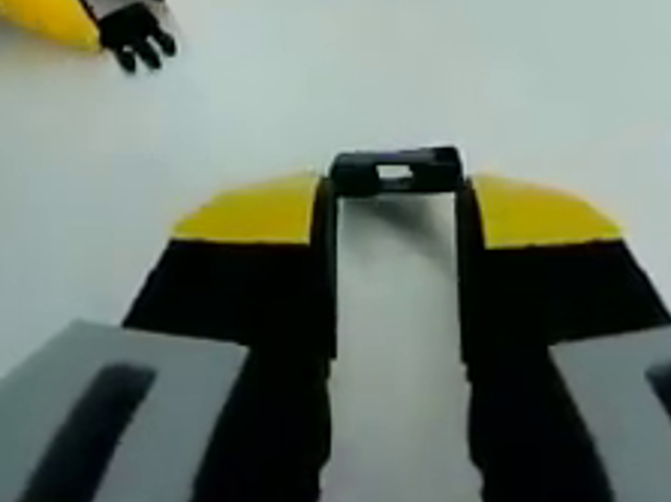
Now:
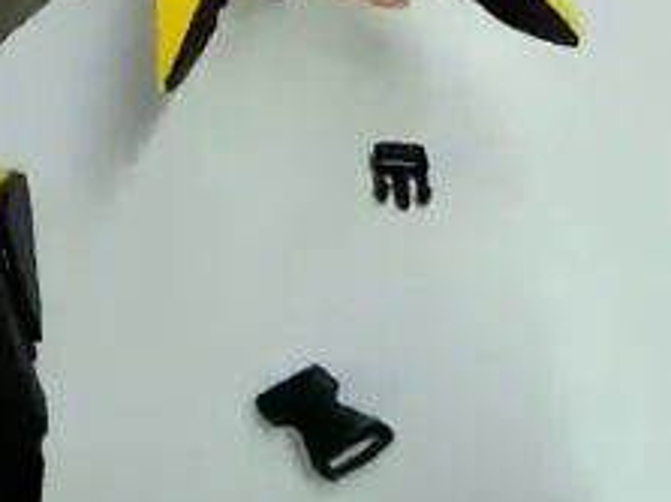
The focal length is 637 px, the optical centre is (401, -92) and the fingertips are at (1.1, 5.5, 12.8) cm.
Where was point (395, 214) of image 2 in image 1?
[149, 75]
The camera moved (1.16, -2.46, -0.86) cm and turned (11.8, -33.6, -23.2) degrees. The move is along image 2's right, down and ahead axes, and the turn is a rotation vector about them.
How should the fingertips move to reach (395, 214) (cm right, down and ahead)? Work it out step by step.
Same point in image 1: (149, 75)
Lens distortion: too large to triangulate
Depth by eye ≈ 19.8 cm
Right of the camera ≈ -0.2 cm
Down from the camera ≈ 10.4 cm
From the fingertips = (right, down, depth) − fingertips = (-0.2, 10.4, 19.8) − (1.1, 5.5, 12.8) = (-1.3, 4.9, 7.0) cm
Between the fingers? no
